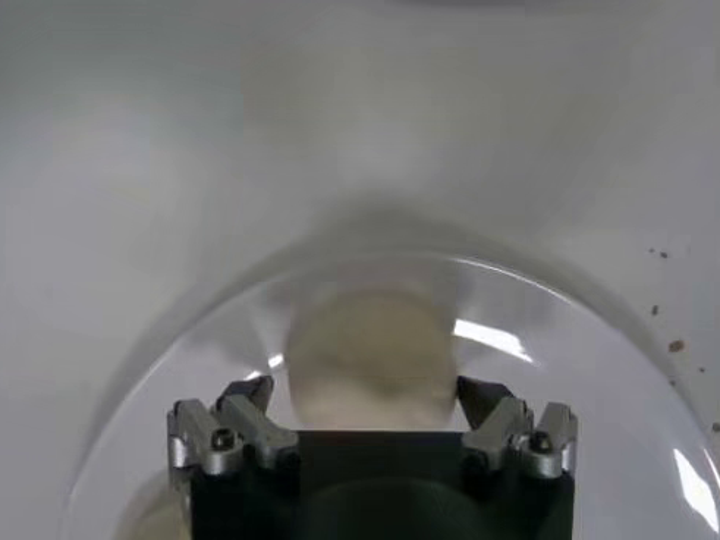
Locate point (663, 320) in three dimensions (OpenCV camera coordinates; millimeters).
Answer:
(164, 27, 264)

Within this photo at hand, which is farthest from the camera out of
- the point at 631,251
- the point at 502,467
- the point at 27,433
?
the point at 631,251

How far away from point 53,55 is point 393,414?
27.3cm

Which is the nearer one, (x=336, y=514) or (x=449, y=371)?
(x=336, y=514)

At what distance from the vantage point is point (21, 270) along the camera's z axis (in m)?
0.246

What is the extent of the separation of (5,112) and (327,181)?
183 mm

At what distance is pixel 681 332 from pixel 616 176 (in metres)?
0.091

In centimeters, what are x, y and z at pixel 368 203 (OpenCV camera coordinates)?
(0.5, -3.6, 26.2)

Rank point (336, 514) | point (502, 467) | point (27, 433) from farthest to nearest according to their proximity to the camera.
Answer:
point (27, 433) > point (502, 467) > point (336, 514)

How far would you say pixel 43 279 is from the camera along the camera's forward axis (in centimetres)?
24.6

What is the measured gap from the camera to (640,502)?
243 mm

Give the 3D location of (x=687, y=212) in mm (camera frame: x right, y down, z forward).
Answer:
(182, -32, 272)

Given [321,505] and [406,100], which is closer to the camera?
[321,505]

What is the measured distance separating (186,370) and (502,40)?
0.249 meters

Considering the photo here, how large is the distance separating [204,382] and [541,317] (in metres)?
0.169

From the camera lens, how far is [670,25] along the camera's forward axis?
11.22 inches

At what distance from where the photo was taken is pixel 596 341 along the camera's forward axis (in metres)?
0.241

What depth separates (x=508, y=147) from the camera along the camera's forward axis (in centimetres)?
27.0

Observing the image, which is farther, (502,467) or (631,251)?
(631,251)

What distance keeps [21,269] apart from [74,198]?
46 millimetres

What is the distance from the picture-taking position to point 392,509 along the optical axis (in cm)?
12.6

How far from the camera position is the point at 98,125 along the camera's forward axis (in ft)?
0.848

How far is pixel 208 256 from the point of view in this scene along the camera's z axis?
253 mm
